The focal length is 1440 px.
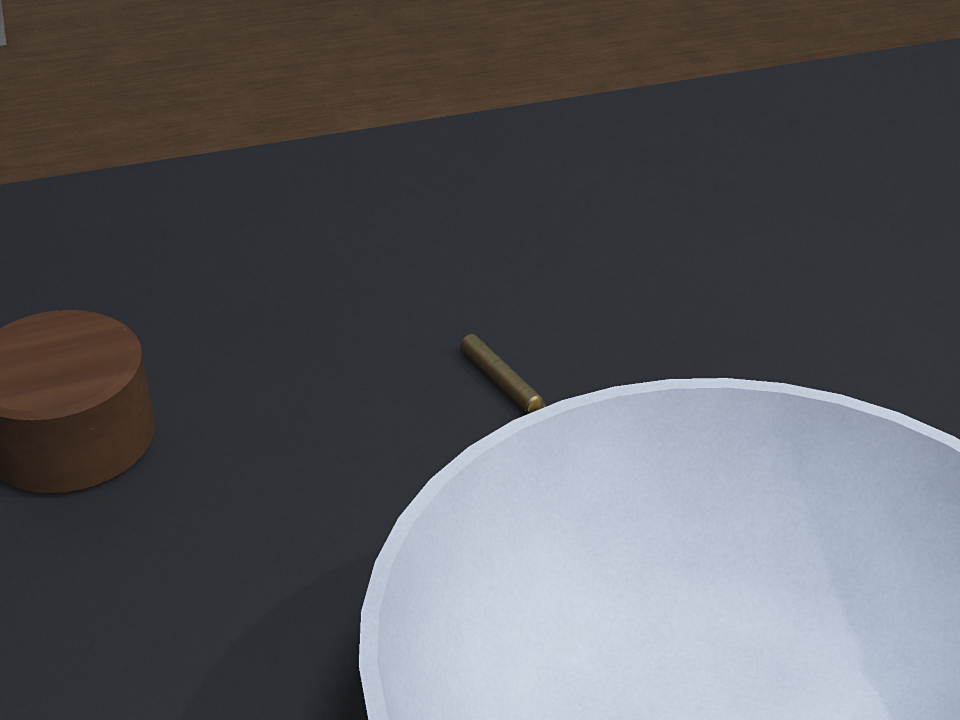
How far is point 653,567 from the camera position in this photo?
0.952 feet

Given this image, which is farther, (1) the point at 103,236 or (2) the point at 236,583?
(1) the point at 103,236

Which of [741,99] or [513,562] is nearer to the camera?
[513,562]

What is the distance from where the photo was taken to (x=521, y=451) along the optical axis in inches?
10.95

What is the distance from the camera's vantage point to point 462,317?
37.4cm

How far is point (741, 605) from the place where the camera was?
288 mm

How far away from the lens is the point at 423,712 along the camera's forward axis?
247mm

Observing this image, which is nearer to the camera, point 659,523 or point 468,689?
point 468,689

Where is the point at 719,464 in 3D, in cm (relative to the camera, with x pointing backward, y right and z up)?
(-29.2, 4.8, -2.1)

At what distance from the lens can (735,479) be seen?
0.957 feet

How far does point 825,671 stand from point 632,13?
2127 millimetres

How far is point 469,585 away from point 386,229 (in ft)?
0.522

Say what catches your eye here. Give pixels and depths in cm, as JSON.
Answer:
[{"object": "cylinder", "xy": [71, 401], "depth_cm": 31.0}]

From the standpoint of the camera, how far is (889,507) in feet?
0.926

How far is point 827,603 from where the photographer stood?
28.5 cm

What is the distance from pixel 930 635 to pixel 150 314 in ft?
0.686

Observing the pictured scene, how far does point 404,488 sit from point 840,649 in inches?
3.97

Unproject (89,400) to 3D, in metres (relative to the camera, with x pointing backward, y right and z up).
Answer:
(-0.311, -0.084, -0.009)
